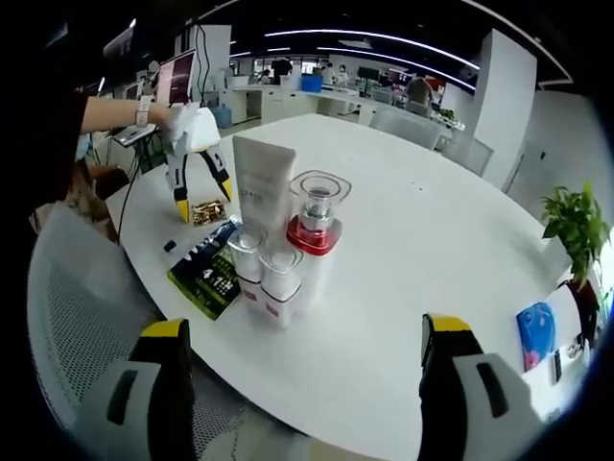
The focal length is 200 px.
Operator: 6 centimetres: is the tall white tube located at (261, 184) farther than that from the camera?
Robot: Yes.
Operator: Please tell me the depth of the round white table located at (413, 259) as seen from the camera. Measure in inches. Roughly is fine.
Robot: ~12 inches.
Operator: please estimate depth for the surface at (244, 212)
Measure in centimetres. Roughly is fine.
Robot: ~17 centimetres.
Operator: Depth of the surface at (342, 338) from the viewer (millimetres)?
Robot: ~209 millimetres.
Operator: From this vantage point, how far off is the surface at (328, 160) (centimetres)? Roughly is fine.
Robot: ~56 centimetres.
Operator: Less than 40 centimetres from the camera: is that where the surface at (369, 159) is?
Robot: No.
